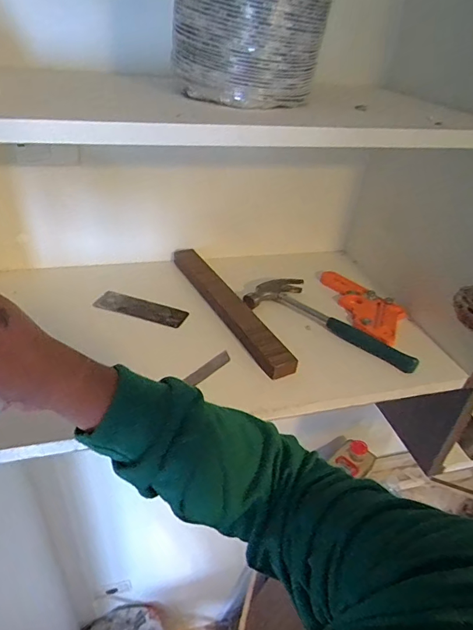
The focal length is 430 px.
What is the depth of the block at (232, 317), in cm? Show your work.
Opposite edges: (174, 251), (289, 375)
True span across the line of sight ~ 24.2 cm
Apparent span = sqrt((289 - 174)**2 + (375 - 251)**2) = 169 px
Distance from the camera = focal length * true span / apparent span = 430 * 24.2 / 169 = 61.6 cm
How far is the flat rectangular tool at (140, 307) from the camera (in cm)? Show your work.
Opposite edges: (98, 297), (185, 320)
True span across the line of sight ~ 12.6 cm
Apparent span = sqrt((185 - 98)**2 + (320 - 297)**2) = 90 px
Distance from the camera = focal length * true span / apparent span = 430 * 12.6 / 90 = 60.2 cm
